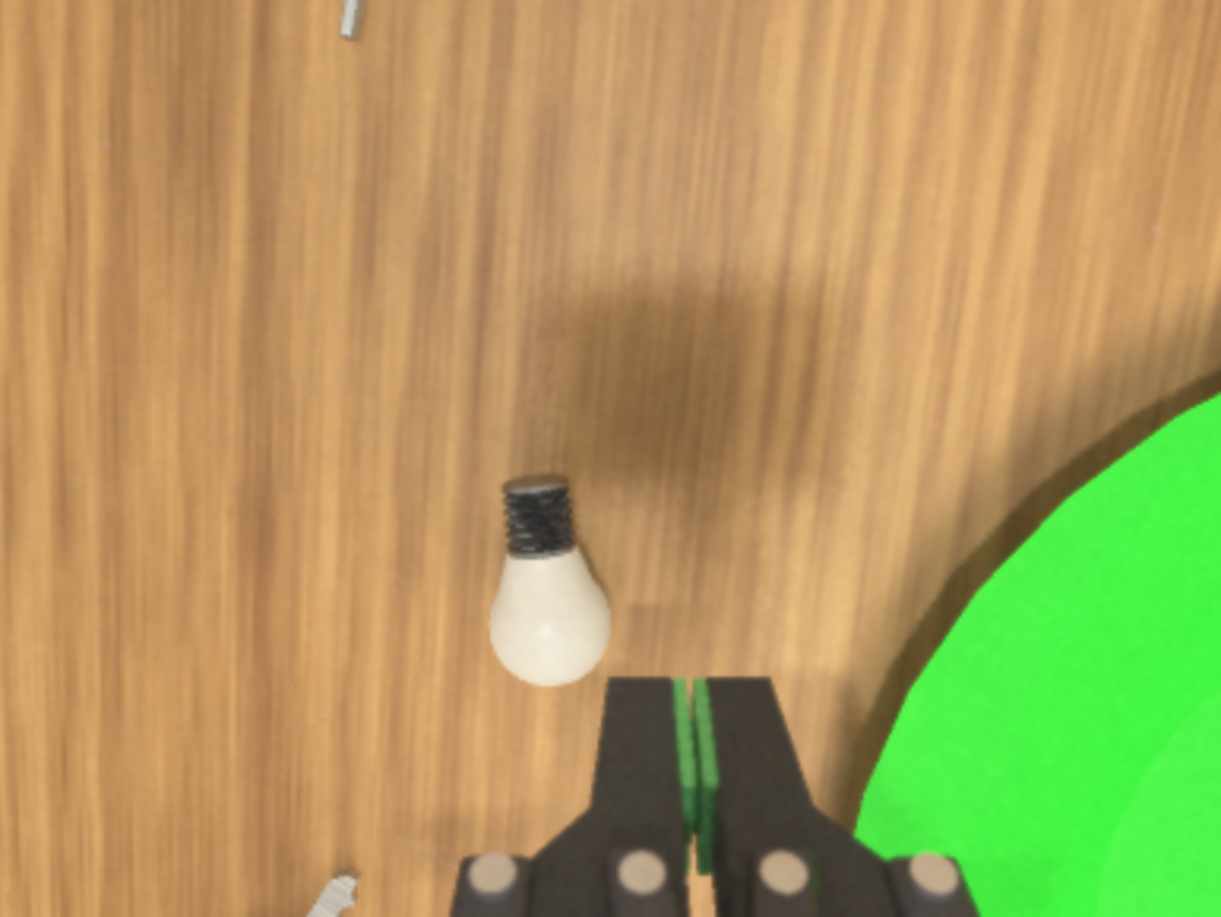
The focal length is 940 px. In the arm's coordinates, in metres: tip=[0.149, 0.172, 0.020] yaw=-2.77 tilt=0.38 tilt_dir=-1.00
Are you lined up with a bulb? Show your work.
Bulb: pixel (545, 589)
Where the gripper would land: (686, 612)
Offset right in the image ≈ -0.023 m
Offset up in the image ≈ 0.009 m
Image right, in the arm's axes = (cos(yaw), sin(yaw)) = (cos(-2.77), sin(-2.77)) = (-0.932, -0.363)
Image up, in the arm's axes = (-sin(yaw), cos(yaw)) = (0.363, -0.932)
Move = offset right × image right + offset up × image up = -0.023 × (-0.932, -0.363) + 0.009 × (0.363, -0.932) = (0.025, 0.000) m
Goal = tip + move = (0.149, 0.172) + (0.025, 0.000) = (0.174, 0.172) m
Distance to move = √(0.025² + 0.000²) = 0.025 m
Lined up (within 0.02 m)? 0.025 ≥ 0.02, so no
